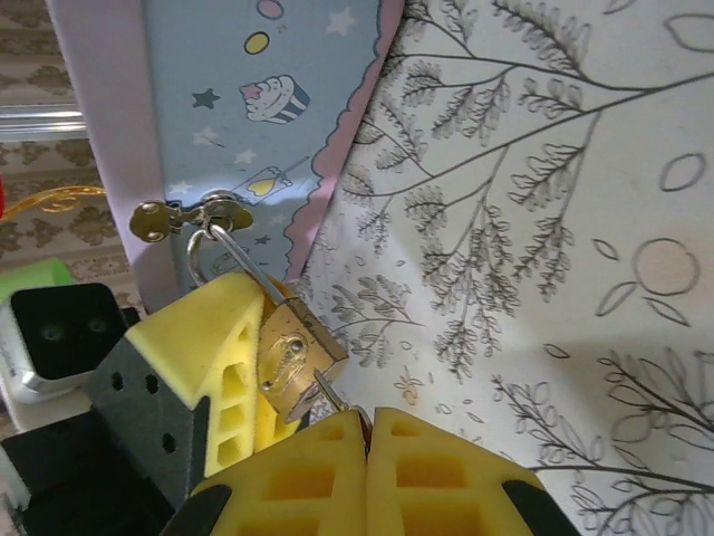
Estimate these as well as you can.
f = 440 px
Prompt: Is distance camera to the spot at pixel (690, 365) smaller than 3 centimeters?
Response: No.

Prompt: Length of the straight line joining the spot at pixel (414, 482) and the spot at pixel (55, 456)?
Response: About 12.8 centimeters.

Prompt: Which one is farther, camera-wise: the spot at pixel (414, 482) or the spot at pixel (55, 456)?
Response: The spot at pixel (55, 456).

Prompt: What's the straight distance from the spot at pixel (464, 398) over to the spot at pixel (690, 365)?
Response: About 6.1 centimeters.

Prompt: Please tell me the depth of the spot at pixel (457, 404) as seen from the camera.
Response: About 12.1 centimeters.

